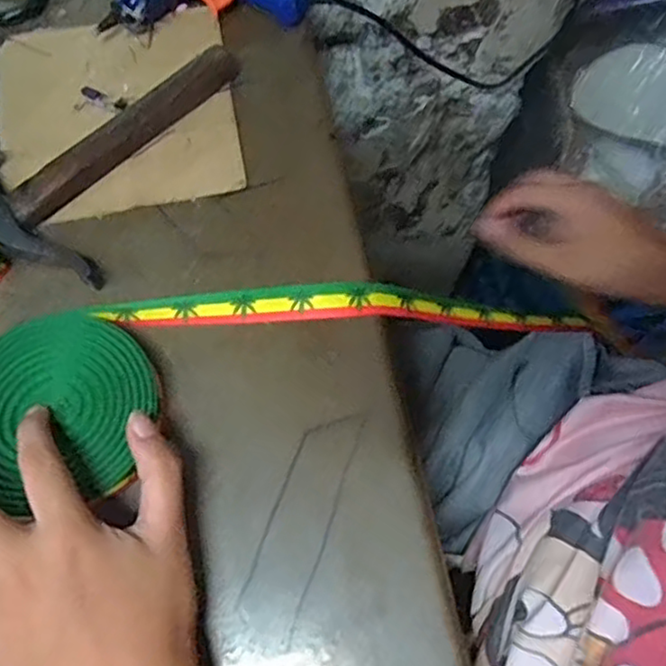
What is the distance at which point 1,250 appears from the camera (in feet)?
1.24

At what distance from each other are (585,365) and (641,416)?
0.07 metres

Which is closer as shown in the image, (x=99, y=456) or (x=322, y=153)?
(x=99, y=456)

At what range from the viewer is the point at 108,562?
0.28 metres

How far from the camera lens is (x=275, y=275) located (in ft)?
1.27

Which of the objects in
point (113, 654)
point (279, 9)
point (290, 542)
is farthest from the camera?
point (279, 9)

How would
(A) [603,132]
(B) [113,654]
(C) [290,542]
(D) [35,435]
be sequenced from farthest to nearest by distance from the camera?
(A) [603,132]
(C) [290,542]
(D) [35,435]
(B) [113,654]

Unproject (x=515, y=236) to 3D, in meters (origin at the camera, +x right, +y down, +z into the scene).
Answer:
(0.121, -0.065, 0.445)

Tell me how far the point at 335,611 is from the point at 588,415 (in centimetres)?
19.9

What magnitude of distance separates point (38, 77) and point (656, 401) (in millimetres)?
450

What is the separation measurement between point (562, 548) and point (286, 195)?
245 mm

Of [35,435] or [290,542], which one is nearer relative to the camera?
[35,435]

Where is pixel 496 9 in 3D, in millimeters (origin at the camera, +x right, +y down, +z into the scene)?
(125, -247, 491)

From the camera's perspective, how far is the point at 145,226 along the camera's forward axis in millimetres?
398

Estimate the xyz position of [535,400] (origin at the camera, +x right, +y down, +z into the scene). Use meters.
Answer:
(0.133, 0.043, 0.451)

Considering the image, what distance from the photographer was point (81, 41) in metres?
0.44

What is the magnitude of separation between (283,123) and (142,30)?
13.4cm

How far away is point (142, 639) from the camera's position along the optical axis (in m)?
0.28

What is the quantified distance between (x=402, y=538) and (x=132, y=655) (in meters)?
0.13

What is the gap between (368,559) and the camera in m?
0.34

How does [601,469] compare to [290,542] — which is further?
[601,469]

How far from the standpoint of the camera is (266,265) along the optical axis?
388 mm

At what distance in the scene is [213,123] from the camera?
0.42 meters
